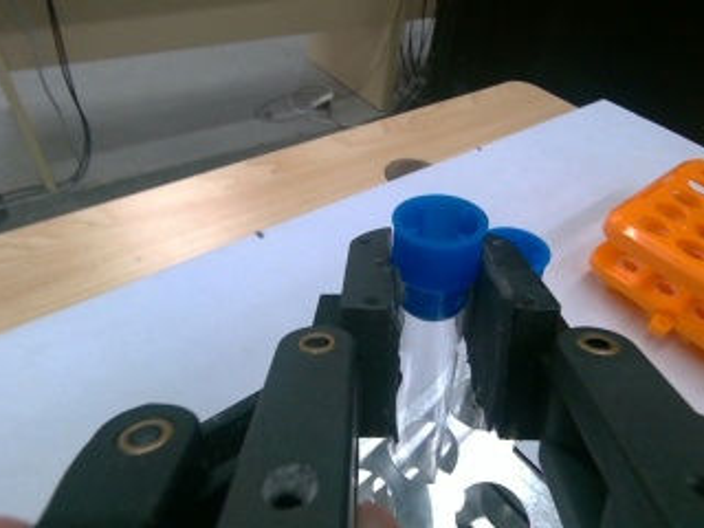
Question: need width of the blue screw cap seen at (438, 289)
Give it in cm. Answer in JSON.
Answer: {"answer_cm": 1.7}

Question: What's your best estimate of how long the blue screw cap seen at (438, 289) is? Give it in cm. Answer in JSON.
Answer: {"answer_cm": 2.7}

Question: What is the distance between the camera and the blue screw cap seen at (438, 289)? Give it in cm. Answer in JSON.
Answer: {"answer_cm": 9.4}

